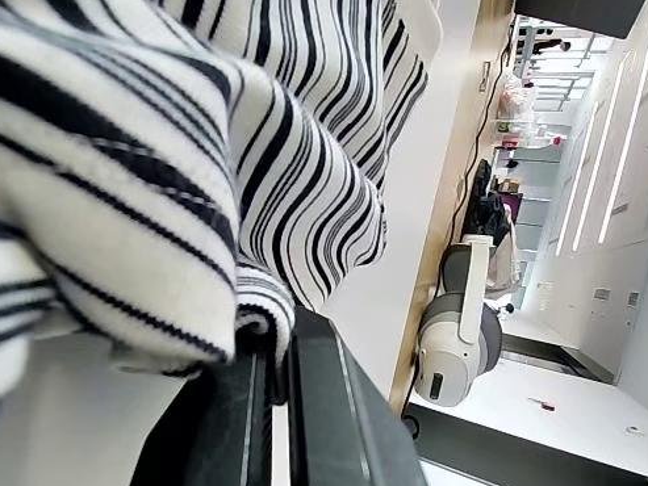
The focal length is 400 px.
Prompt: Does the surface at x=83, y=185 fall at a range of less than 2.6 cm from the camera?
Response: No

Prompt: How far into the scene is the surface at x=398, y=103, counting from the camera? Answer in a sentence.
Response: Relative to the camera, the surface at x=398, y=103 sits at a depth of 17.4 cm.

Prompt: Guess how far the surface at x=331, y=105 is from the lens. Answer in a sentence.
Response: From the lens, the surface at x=331, y=105 is about 12.5 cm away.

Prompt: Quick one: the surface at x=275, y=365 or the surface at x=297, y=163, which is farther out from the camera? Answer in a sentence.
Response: Comparing the surface at x=297, y=163 with the surface at x=275, y=365, the object at greater depth is the surface at x=297, y=163.

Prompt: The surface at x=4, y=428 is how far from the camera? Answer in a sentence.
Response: From the viewpoint of this photo, the surface at x=4, y=428 is 7.3 cm away.

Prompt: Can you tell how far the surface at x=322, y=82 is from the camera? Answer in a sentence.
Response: The range from the camera to the surface at x=322, y=82 is 11.9 cm.

